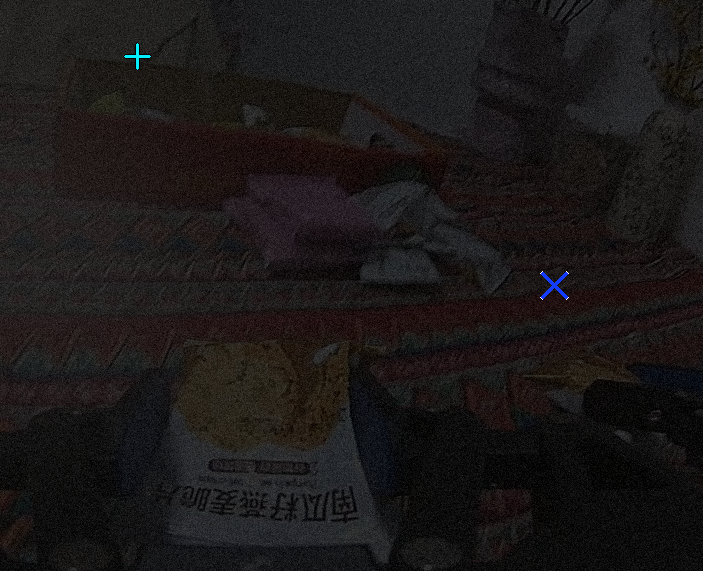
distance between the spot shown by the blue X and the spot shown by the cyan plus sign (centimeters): 102.6
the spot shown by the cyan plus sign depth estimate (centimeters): 114.9
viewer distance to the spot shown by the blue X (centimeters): 49.8
